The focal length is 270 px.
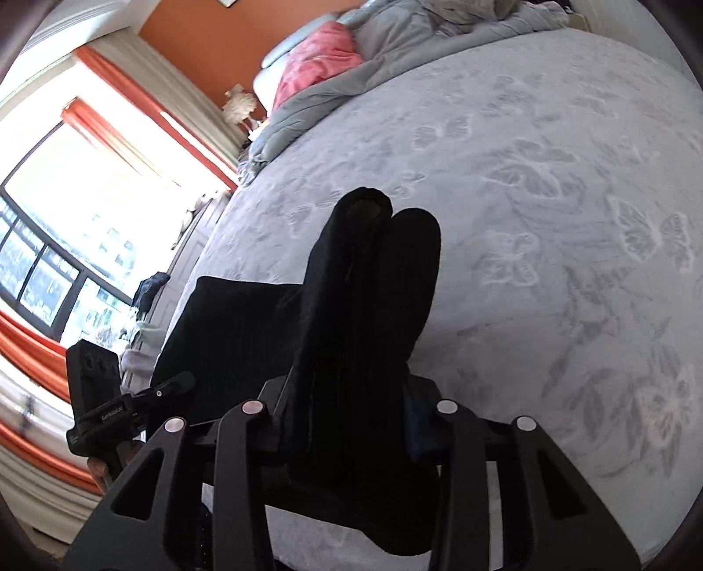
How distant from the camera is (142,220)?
1.773 metres

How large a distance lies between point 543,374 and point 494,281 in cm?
9.5

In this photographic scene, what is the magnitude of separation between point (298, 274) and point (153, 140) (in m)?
2.176

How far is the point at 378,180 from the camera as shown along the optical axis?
417 millimetres

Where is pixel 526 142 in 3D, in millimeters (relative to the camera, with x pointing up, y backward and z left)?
(195, -272, -240)

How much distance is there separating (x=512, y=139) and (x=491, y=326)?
0.278m

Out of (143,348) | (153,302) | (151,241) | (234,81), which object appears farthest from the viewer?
(151,241)

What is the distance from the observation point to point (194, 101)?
1558 millimetres

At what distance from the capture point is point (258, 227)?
2.017 feet

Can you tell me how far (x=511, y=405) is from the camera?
0.157m

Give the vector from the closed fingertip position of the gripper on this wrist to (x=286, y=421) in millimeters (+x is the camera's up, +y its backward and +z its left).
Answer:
(-5, 57, 20)

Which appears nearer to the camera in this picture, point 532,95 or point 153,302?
point 532,95

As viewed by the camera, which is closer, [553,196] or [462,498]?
[462,498]

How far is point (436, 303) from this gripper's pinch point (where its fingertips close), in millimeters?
141

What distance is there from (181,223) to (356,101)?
1492mm

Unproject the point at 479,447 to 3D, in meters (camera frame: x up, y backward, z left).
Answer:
(-0.042, -0.055, -0.034)

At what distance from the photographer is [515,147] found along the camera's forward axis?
279 millimetres

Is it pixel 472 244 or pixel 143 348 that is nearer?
pixel 472 244

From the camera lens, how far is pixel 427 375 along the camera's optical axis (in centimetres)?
21.2

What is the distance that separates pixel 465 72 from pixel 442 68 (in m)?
0.155

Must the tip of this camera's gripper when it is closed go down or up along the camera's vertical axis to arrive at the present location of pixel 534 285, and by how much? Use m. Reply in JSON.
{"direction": "up", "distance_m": 0.037}

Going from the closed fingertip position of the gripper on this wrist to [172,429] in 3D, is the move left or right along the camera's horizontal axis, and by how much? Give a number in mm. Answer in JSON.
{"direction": "left", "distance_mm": 54}

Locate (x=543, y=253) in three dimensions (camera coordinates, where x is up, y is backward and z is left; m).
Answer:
(0.029, -0.197, -0.175)

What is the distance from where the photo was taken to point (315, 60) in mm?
881

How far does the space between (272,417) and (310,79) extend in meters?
1.253

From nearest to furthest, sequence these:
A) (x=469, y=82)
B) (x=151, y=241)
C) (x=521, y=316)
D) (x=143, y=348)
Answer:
(x=521, y=316), (x=469, y=82), (x=143, y=348), (x=151, y=241)

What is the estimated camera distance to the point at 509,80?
377mm
